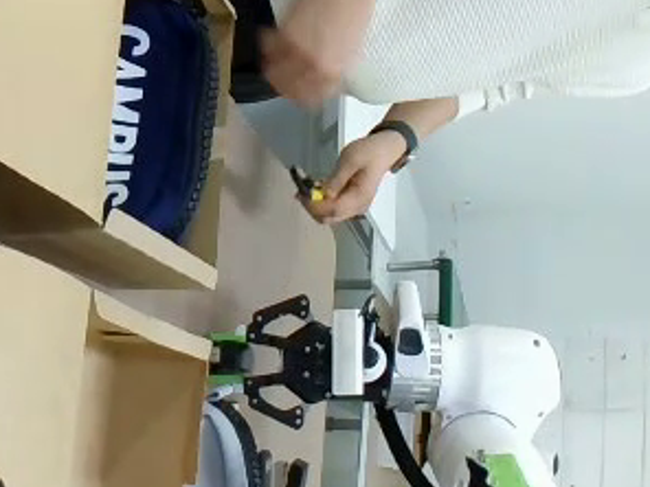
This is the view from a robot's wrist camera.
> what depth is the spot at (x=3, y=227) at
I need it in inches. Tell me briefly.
17.7 in or so.
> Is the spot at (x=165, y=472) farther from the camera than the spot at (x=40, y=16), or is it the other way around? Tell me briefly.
The spot at (x=165, y=472) lies farther out.
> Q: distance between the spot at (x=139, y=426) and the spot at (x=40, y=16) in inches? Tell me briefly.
Around 13.6 in, point to point.
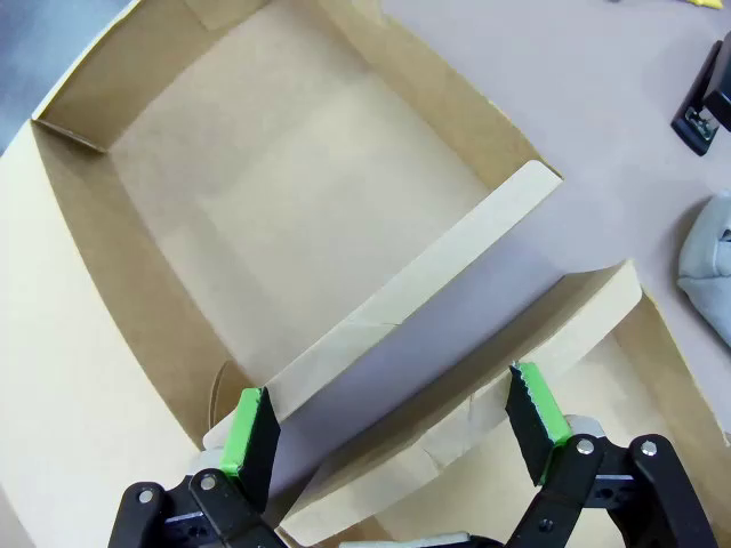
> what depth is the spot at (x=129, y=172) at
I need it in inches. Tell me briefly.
10.4 in or so.
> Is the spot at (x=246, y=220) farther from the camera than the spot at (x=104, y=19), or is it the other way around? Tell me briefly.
The spot at (x=104, y=19) lies farther out.
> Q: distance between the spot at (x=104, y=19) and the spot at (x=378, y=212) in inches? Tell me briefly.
Around 13.6 in, point to point.
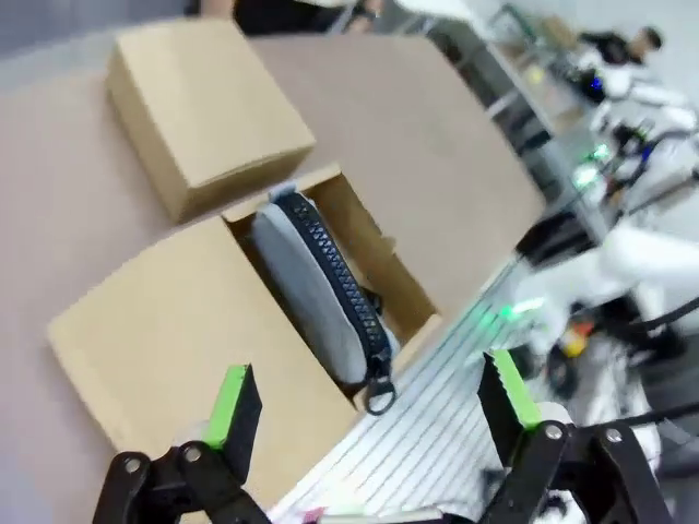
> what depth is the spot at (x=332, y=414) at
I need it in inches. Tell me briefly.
14.5 in or so.
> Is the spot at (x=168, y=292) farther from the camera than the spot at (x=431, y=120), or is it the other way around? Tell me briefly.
The spot at (x=431, y=120) lies farther out.
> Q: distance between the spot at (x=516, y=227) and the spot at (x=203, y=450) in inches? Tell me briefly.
Around 34.9 in, point to point.
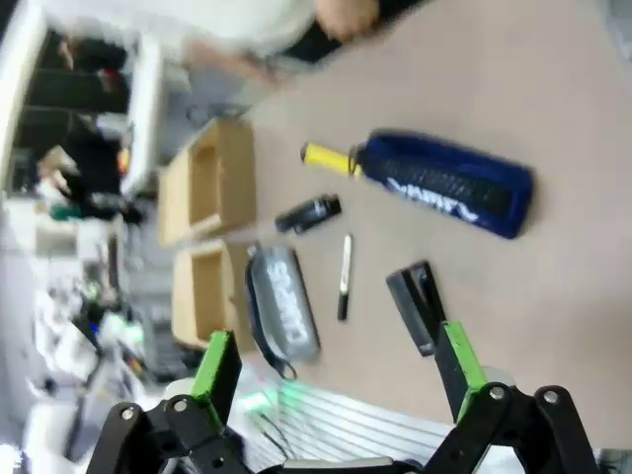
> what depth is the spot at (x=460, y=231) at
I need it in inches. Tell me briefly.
16.3 in or so.
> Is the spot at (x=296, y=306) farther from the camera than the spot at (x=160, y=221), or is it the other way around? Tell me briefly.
The spot at (x=160, y=221) lies farther out.
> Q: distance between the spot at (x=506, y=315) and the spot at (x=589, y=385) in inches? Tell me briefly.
Around 5.2 in, point to point.
